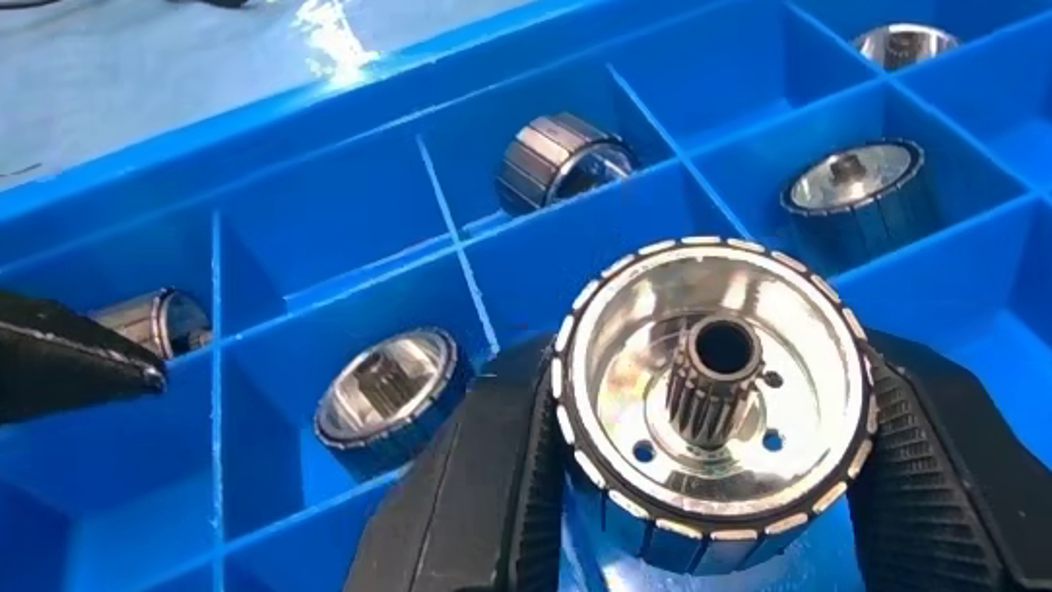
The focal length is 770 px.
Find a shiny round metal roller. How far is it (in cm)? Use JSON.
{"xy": [713, 375], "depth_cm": 7.7}
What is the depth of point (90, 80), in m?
0.353
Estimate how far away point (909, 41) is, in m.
0.195
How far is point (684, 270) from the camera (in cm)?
9.1
